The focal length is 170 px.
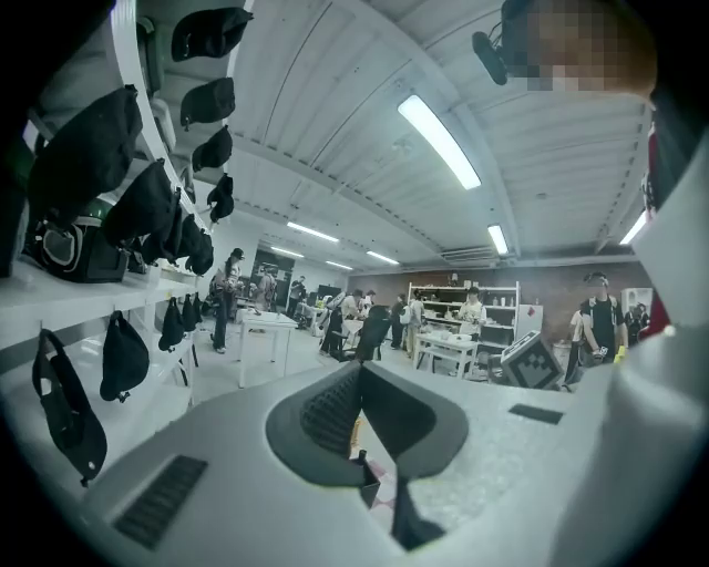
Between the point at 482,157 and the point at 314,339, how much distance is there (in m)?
4.36

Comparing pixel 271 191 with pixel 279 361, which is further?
pixel 271 191

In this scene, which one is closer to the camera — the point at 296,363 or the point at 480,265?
the point at 296,363

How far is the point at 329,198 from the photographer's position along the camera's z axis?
2797 mm

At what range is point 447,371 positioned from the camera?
269.6cm

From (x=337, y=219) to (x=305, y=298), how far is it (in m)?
2.41

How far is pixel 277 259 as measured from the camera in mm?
4394

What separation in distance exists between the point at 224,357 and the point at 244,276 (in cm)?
251.0

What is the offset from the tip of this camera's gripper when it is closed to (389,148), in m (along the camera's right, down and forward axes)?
(0.375, -1.566, 1.489)

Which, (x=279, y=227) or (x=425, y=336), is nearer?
(x=425, y=336)

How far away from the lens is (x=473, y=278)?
3759mm

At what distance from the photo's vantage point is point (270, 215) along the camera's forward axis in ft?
11.50

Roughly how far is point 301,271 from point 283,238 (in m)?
1.06

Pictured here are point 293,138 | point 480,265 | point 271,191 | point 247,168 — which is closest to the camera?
point 293,138

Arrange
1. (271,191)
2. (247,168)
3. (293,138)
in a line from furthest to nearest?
(271,191) > (247,168) > (293,138)

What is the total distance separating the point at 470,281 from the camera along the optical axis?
3.73 m

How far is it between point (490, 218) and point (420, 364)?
2.91 meters

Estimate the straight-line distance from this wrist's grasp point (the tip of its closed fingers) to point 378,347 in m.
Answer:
1.91

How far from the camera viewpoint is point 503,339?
2822 millimetres

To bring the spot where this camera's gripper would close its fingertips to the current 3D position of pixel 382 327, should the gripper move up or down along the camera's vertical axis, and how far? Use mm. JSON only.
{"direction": "down", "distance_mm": 466}

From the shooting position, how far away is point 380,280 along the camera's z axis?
199.14 inches

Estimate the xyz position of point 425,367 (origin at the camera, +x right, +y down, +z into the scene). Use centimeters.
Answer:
(133.7, 165.1, 284.3)

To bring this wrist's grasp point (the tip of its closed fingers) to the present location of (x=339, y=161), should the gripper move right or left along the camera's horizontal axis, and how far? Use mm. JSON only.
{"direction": "left", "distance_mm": 222}

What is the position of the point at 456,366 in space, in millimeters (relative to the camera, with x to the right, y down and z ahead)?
(2055, 1737, 2878)

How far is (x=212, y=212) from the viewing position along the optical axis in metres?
0.97

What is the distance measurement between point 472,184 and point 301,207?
2997 millimetres

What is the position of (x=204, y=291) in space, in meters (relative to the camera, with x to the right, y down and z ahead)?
(-3.689, 0.268, 3.246)
